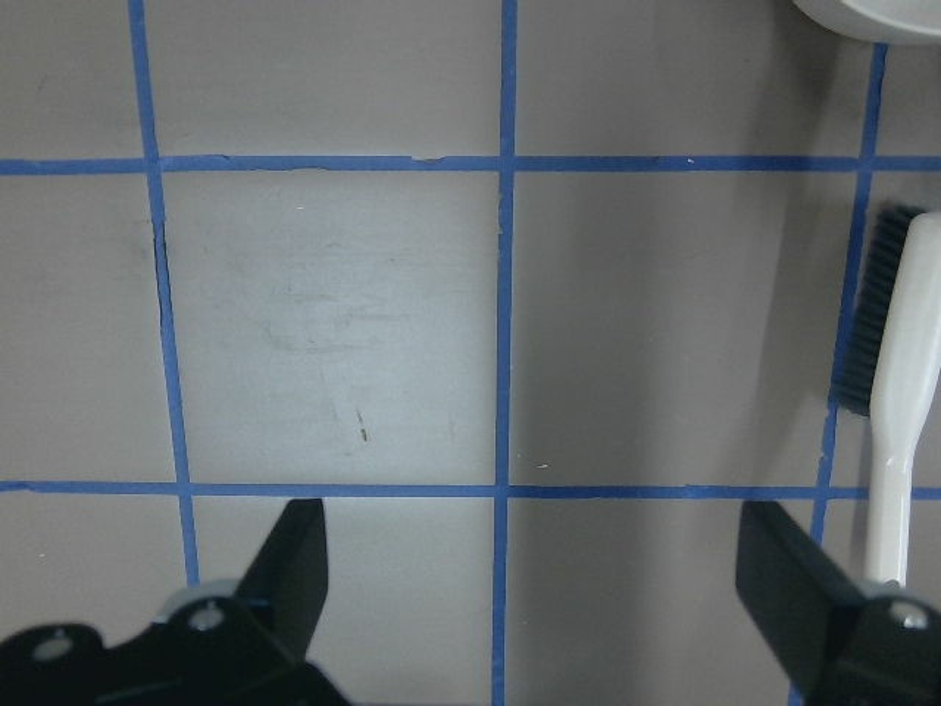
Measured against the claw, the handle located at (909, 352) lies right.
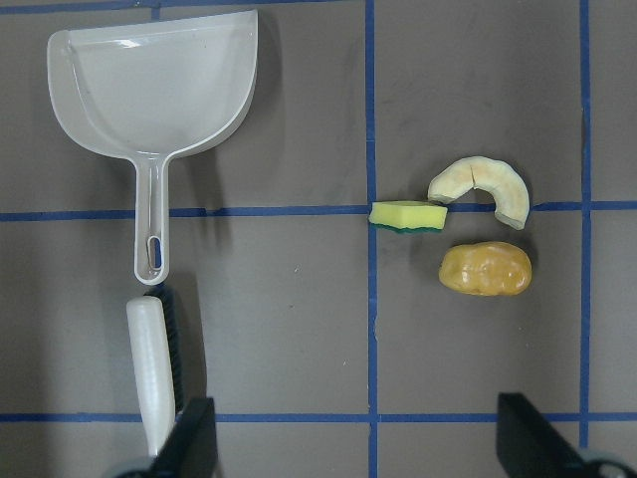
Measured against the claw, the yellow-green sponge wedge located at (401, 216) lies right.
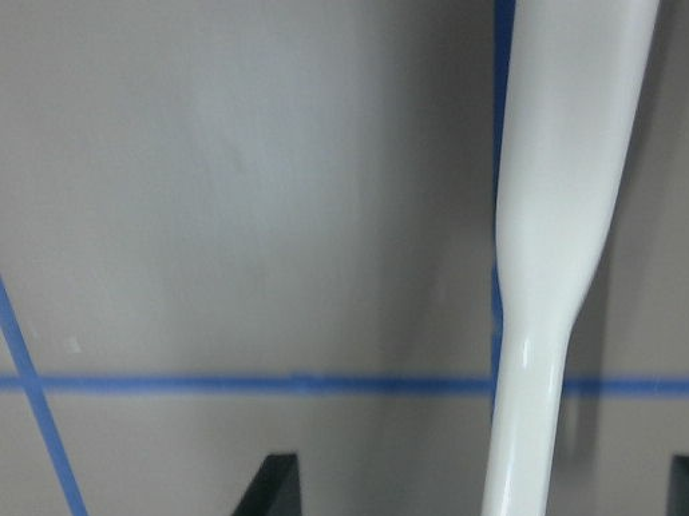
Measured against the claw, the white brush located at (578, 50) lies right.
